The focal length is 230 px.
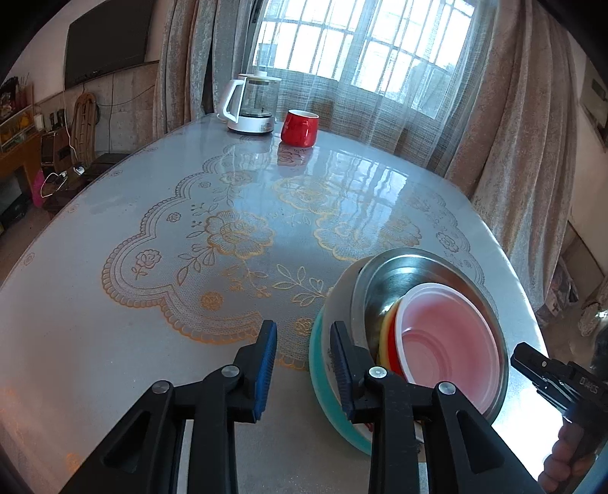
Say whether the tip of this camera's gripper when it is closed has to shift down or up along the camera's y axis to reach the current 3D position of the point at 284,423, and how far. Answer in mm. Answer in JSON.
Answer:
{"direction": "down", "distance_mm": 89}

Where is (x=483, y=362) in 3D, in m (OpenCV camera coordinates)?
(0.157, 0.085, 0.145)

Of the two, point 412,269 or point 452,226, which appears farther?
point 452,226

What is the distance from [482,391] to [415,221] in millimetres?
351

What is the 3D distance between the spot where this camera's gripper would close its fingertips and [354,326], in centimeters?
3.2

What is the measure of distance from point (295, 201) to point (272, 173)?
9.9 cm

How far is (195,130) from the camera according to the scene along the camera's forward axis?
0.517 meters

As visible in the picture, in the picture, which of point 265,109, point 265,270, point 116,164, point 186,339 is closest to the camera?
point 186,339

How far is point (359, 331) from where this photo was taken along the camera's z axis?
134mm

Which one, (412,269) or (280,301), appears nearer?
(412,269)

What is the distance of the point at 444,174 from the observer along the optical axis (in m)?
0.878

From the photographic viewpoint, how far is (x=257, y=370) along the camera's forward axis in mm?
81

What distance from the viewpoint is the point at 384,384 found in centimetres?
7.0

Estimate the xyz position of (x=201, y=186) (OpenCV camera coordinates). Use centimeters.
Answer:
(-16.2, -12.7, 33.7)

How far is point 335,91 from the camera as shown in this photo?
32.40 inches

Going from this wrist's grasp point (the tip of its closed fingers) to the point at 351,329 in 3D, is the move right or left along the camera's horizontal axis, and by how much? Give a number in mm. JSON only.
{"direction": "right", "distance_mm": 29}

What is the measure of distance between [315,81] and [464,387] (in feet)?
3.694

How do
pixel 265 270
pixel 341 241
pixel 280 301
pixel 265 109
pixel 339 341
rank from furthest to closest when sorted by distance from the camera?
pixel 265 109
pixel 341 241
pixel 265 270
pixel 280 301
pixel 339 341

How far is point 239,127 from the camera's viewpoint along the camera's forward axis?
0.518 meters

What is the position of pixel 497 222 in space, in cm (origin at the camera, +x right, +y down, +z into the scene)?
(81.7, -18.1, 71.3)

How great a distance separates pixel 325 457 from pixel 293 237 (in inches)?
9.83

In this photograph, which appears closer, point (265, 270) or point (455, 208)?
point (265, 270)

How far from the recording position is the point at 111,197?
27.7 centimetres

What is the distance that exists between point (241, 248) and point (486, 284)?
1.424 ft

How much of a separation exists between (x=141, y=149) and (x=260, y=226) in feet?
1.342

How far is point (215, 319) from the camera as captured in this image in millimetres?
200

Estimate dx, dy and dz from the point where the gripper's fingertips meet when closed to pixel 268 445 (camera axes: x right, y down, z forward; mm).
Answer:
(-26, 102, 7)
